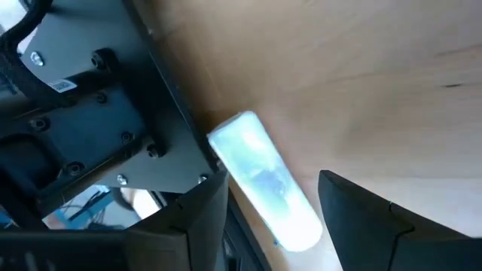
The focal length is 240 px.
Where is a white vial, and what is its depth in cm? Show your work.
Pixel: (265, 179)
Endpoints: (227, 120), (305, 249)
Apparent span = sqrt((305 - 227)^2 + (249 - 120)^2) = 151 px
Physical span: about 7.8 cm
Depth = focal length * physical span / apparent span = 240 * 7.8 / 151 = 12.4 cm
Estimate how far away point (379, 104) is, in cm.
9.5
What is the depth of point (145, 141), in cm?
14.1
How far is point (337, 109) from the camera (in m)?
0.10
